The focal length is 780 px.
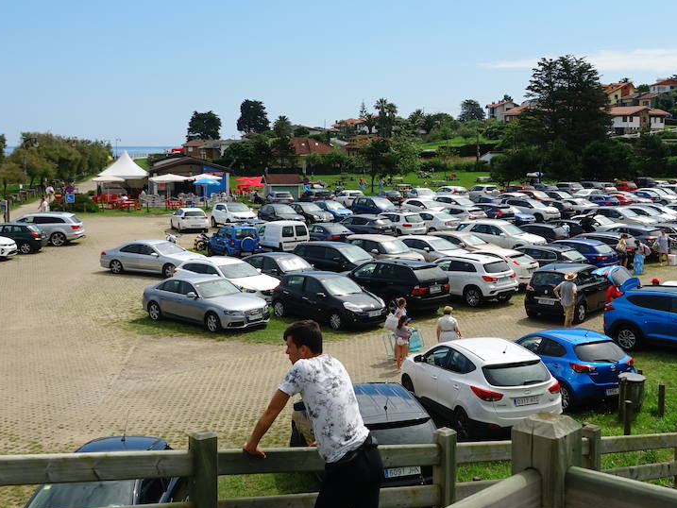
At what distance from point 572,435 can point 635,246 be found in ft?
93.7

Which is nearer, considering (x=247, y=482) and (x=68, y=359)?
(x=247, y=482)

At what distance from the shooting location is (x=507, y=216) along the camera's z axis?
41360 mm

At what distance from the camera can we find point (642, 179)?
216ft

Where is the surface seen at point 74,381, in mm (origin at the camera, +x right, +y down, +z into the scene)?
(-5350, 2579, 16491)

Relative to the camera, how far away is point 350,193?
62363 mm

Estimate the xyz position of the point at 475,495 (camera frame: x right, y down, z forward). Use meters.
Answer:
(0.37, 0.65, 2.12)

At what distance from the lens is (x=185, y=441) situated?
42.4 feet

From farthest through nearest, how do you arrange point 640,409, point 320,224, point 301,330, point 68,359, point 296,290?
point 320,224 → point 296,290 → point 68,359 → point 640,409 → point 301,330

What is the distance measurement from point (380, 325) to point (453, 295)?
3478 millimetres

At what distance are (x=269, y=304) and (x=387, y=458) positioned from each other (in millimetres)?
18110

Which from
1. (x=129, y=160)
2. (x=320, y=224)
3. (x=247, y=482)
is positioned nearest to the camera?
(x=247, y=482)

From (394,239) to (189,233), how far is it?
63.2 feet

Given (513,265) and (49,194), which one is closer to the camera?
(513,265)

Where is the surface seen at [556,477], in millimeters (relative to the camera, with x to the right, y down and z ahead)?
(613, 624, 2175)

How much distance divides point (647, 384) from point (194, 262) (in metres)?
15.6

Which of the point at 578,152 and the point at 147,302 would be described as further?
the point at 578,152

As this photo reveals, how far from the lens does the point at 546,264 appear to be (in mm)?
23482

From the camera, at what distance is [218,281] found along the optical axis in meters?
22.1

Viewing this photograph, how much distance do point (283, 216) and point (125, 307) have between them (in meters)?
16.9

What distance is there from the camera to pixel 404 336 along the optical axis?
54.2 ft

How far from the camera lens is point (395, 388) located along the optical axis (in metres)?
10.5

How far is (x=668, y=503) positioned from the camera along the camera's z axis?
2.04m
